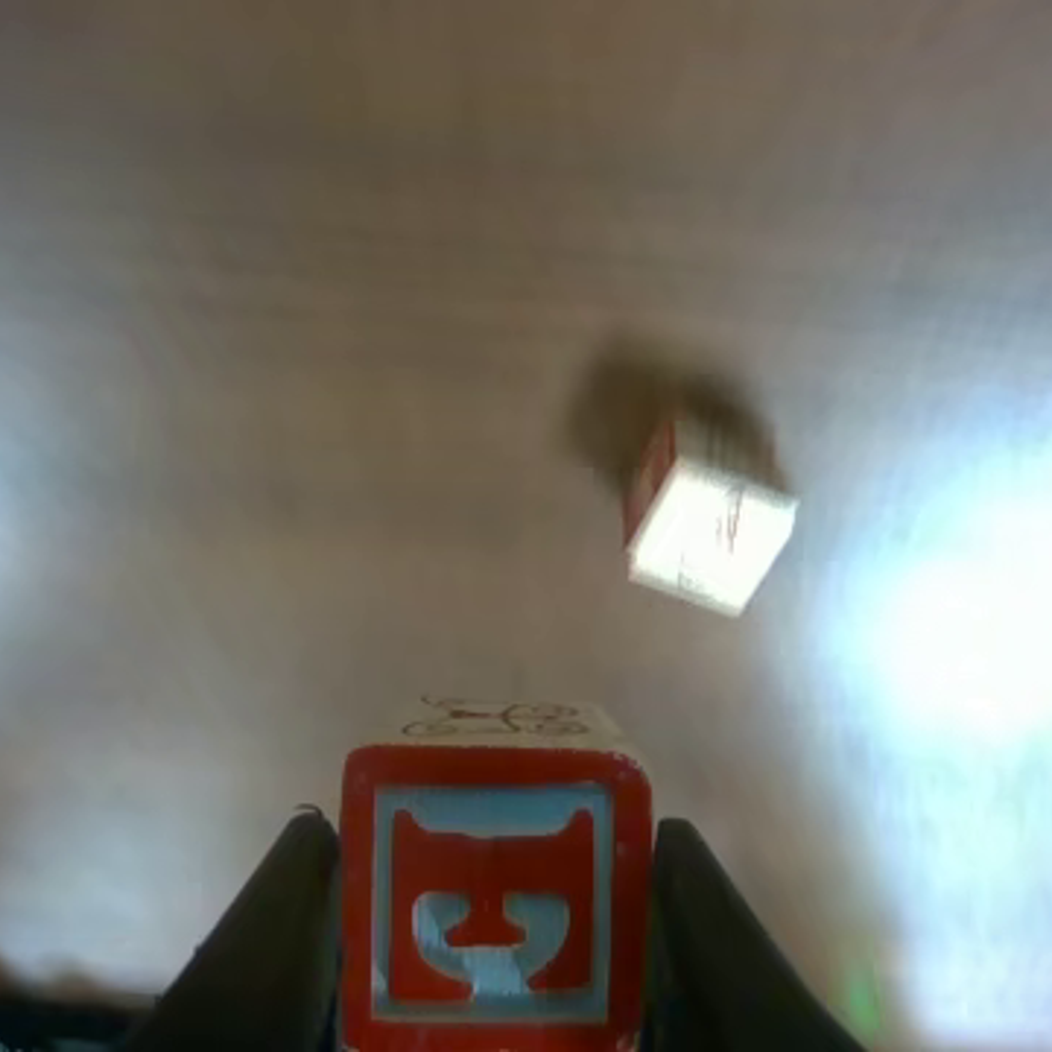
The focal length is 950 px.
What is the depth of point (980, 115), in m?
0.202
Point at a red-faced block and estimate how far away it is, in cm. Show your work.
Position in the image: (495, 805)
Opposite edges: (342, 874), (645, 878)
Apparent size = sqrt((645 - 342)^2 + (878 - 874)^2) = 303 px
Real size ≈ 2.7 cm
Depth = focal length * real size / apparent size = 950 * 2.7 / 303 = 8.5 cm
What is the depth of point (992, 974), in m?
0.347
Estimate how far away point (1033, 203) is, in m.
0.210
